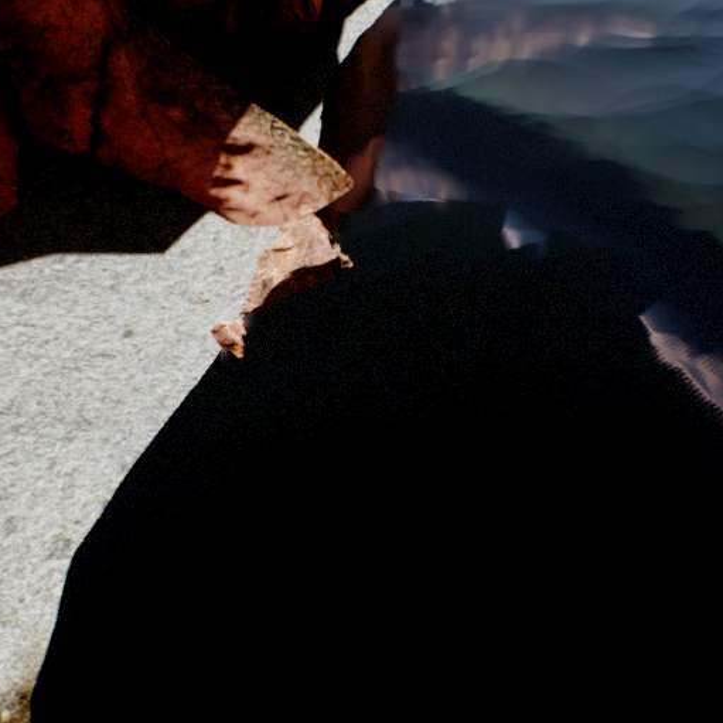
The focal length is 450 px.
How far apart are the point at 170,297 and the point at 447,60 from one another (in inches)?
561

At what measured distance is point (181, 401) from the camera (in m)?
8.43

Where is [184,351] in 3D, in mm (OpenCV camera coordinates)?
(-3503, -197, 8947)

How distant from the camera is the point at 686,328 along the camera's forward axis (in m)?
8.72

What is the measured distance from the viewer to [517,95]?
1482 centimetres

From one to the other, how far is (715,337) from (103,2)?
1519cm

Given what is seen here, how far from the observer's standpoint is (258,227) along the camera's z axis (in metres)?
11.1

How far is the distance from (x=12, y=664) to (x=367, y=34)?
22346 millimetres

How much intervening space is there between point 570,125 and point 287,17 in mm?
11445

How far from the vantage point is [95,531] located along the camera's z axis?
7023mm

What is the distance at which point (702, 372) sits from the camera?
8.11m

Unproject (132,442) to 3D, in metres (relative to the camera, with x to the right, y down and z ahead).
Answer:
(-3.99, 1.40, 7.86)

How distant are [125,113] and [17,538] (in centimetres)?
939

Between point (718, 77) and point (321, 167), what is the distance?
13.7 metres

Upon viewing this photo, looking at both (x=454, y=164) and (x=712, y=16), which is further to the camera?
(x=712, y=16)

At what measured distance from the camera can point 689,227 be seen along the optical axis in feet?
34.3

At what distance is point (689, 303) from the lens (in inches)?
358

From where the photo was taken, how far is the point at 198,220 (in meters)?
10.7

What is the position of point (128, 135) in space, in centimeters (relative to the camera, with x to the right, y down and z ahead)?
(-554, -537, 1072)

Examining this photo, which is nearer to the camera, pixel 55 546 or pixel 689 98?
pixel 55 546

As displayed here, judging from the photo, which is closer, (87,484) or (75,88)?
(87,484)

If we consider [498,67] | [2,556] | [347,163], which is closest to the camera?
[2,556]

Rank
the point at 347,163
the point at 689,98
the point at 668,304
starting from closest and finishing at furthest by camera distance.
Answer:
the point at 668,304, the point at 347,163, the point at 689,98
